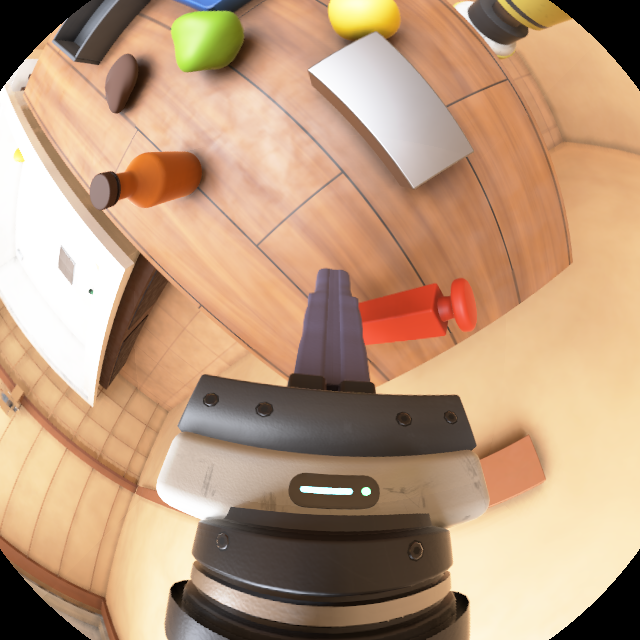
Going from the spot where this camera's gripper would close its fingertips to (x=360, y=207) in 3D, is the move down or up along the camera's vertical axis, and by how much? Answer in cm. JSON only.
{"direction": "up", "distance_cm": 8.3}

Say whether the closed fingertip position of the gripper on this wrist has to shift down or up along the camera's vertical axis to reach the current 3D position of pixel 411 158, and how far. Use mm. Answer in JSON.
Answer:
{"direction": "up", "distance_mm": 95}

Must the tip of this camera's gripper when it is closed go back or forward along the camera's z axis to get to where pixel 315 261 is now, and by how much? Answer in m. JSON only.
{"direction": "forward", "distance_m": 0.086}

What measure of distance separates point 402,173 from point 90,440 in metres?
2.64

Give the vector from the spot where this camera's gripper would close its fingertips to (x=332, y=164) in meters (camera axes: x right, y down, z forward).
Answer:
(0.003, -0.119, 0.026)

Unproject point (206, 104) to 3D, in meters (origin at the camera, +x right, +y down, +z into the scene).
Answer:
(-0.115, -0.218, 0.149)

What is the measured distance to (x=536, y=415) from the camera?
0.820ft

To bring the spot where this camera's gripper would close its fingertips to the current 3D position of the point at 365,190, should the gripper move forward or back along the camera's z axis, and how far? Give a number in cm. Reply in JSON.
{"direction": "forward", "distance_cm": 3.9}

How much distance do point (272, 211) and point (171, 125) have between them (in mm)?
163

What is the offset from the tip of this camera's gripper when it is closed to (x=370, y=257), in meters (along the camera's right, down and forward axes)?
(0.045, -0.039, 0.080)

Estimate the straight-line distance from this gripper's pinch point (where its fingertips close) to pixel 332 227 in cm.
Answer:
9.1

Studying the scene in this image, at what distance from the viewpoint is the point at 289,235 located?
23.6 centimetres

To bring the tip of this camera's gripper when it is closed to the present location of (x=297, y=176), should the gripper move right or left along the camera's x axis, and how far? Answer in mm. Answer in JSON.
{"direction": "left", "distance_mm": 31}

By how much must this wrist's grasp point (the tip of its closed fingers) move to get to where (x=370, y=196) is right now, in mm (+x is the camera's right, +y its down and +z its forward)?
(41, -93, 42)

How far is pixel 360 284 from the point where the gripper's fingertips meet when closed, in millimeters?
107

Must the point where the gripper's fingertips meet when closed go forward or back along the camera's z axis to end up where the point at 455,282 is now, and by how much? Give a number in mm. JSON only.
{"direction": "back", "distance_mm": 34}

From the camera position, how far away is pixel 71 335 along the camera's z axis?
4.082 feet

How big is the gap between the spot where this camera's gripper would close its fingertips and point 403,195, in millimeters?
126

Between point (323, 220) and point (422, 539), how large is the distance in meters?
0.24

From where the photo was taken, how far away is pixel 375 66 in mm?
99
